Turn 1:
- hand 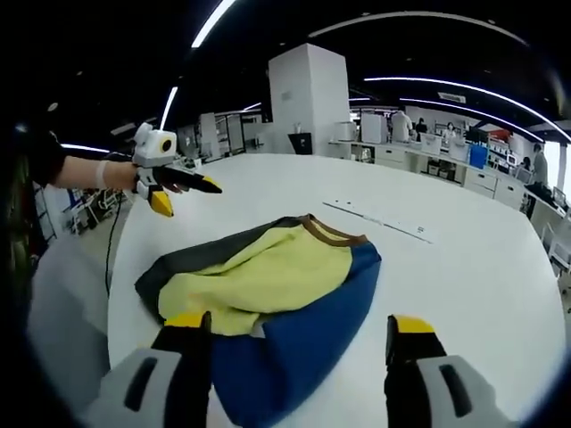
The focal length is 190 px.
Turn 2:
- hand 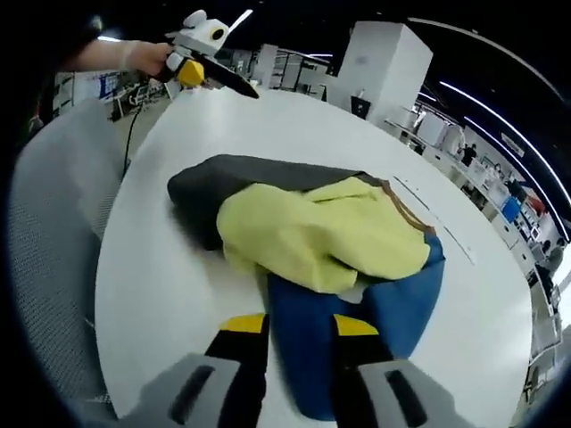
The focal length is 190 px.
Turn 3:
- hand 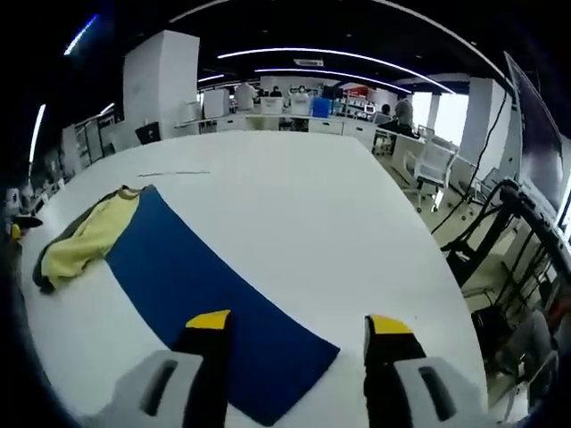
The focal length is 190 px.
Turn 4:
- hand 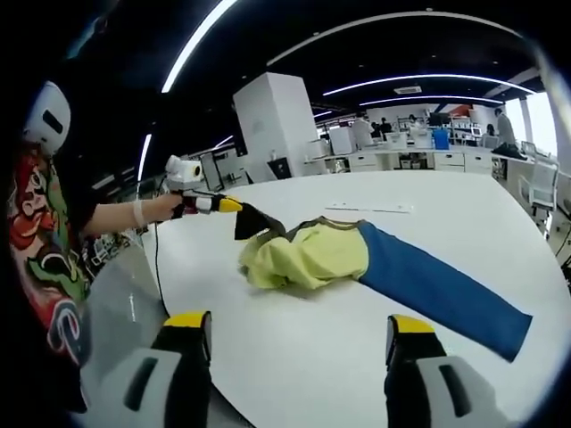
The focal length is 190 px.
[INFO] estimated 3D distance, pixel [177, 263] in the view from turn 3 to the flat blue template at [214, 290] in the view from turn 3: 65 millimetres.
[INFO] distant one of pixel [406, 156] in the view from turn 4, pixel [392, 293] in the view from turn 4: Pixel [406, 156] in the view from turn 4.
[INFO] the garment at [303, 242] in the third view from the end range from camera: 142 millimetres.
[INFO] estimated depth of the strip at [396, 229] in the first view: 363 millimetres.
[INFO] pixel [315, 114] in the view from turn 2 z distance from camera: 759 millimetres.
